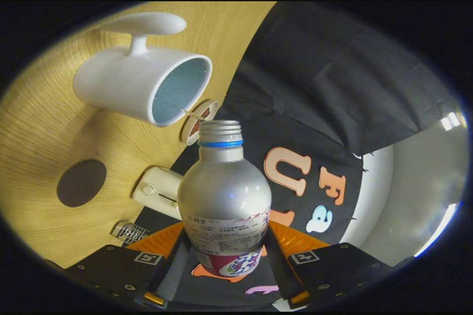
Before I pick it up, is the bottle at 224,191 wider than 10 centimetres? Yes or no?
No.

Distance of the bottle at 224,191 from the lens? Spell it out.
Nine centimetres.

